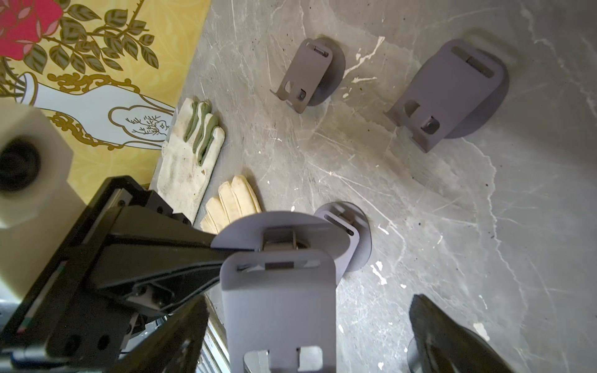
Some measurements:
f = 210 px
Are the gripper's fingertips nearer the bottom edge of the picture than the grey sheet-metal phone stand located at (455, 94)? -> Yes
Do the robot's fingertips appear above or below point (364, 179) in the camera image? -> Below
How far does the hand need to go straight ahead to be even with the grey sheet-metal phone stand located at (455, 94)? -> 14.5 cm
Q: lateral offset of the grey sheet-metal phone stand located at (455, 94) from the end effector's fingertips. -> Right by 13.5 cm
